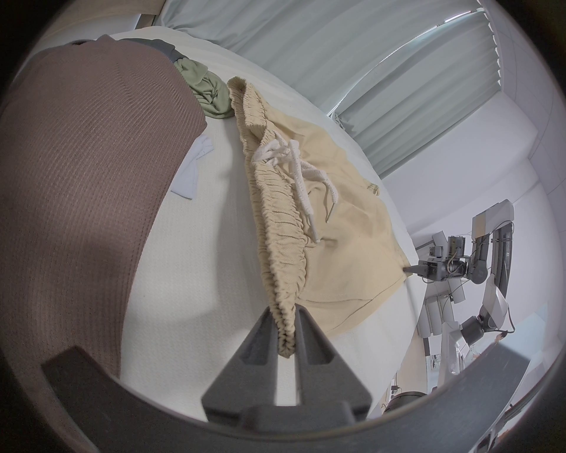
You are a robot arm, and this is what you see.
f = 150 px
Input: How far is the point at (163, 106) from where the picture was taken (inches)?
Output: 3
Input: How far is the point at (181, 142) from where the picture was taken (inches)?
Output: 4
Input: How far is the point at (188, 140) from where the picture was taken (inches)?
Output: 4
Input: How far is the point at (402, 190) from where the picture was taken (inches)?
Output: 68
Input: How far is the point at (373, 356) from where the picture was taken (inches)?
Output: 6
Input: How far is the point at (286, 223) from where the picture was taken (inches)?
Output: 4
